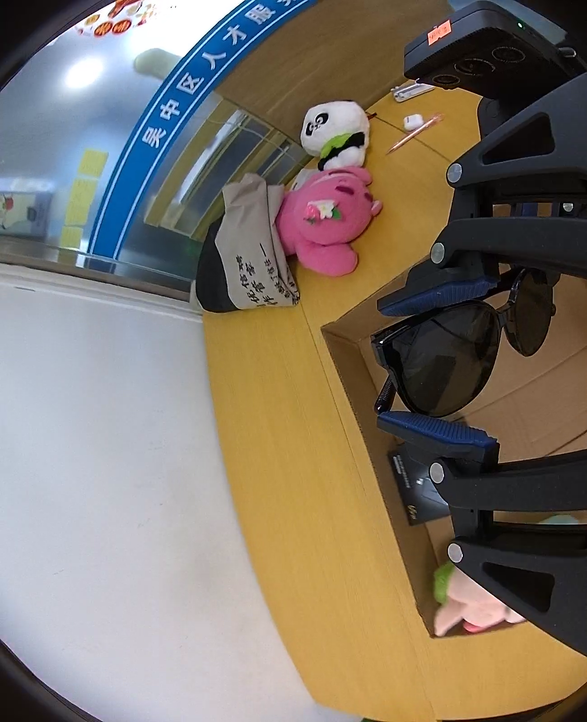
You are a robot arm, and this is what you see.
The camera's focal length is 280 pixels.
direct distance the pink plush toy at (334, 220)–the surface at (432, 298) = 36.2 centimetres
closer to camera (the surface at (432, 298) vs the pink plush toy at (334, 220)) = the surface at (432, 298)
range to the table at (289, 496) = 49.6 centimetres
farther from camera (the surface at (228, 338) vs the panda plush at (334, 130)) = the surface at (228, 338)
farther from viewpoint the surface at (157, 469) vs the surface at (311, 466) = the surface at (157, 469)
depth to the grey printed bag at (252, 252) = 48.0 centimetres
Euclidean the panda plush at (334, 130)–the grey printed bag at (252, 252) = 31.6 centimetres
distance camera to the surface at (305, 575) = 43.9 centimetres
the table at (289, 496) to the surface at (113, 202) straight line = 84.2 centimetres
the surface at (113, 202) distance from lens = 50.0 centimetres
